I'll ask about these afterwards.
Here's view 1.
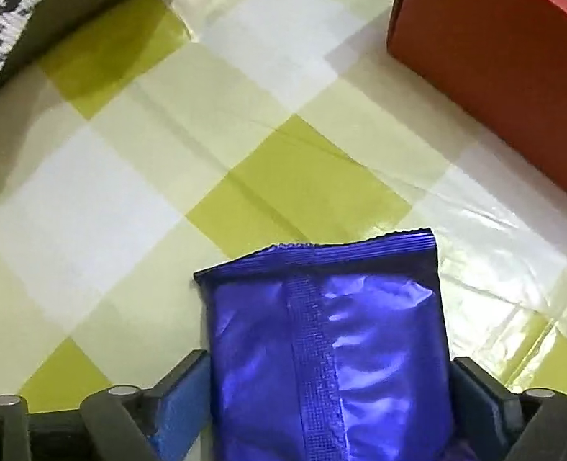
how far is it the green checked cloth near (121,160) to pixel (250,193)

49 mm

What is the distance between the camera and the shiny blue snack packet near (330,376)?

139 mm

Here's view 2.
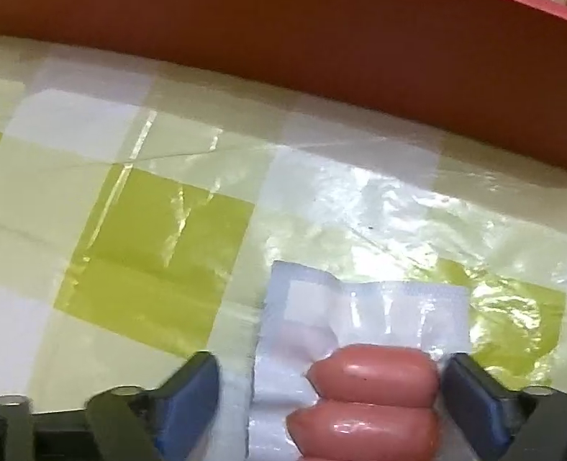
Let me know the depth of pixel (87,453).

94 mm

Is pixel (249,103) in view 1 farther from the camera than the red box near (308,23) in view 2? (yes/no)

Yes

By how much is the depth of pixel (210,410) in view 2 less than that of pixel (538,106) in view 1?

31 mm

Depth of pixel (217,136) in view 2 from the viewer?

191 mm

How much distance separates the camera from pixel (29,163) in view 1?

186 mm

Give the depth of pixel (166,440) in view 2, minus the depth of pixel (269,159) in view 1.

-81 mm

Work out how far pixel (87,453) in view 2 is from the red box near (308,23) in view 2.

135 mm

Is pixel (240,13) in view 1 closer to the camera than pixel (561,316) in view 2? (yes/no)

No

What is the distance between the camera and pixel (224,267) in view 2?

175 mm

